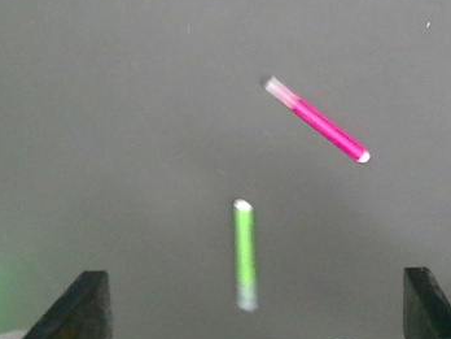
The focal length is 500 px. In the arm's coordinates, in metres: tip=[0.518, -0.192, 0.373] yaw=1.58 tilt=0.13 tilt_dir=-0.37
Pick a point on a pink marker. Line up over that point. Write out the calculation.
Pink marker: at (276, 87)
Spot straight below the gripper: (297, 98)
Gap right in the picture ≈ -0.022 m
Gap up in the picture ≈ 0.012 m
Picture right, in the arm's axes = (cos(yaw), sin(yaw)) = (cos(1.58), sin(1.58)) = (-0.009, 1.000)
Picture up, in the arm's axes = (-sin(yaw), cos(yaw)) = (-1.000, -0.009)
Move = gap right · picture right + gap up · picture up = -0.022 · (-0.009, 1.000) + 0.012 · (-1.000, -0.009) = (-0.012, -0.022) m
Target = tip + move = (0.518, -0.192) + (-0.012, -0.022) = (0.506, -0.214) m
Length of the move = √((-0.012)² + (-0.022)²) = 0.025 m
Lined up before moving (within 0.02 m)? 0.025 ≥ 0.02, so no
